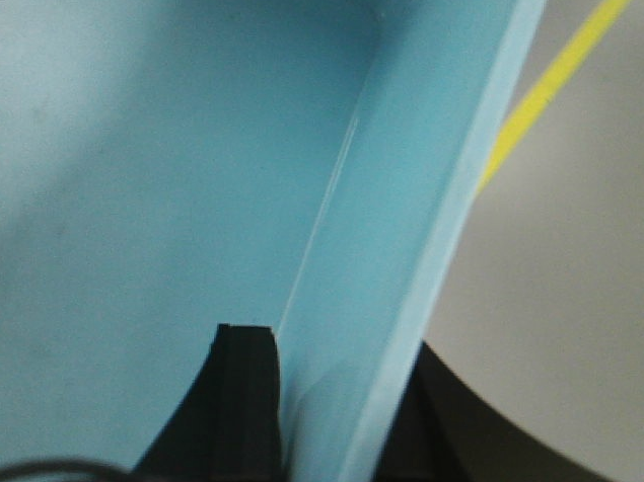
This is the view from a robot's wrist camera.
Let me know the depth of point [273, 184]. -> about 18.2 centimetres
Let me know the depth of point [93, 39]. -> about 17.3 centimetres
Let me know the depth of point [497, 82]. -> about 8.3 centimetres
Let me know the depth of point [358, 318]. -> about 10.1 centimetres
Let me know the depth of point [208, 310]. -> about 18.2 centimetres
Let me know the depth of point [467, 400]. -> about 8.4 centimetres
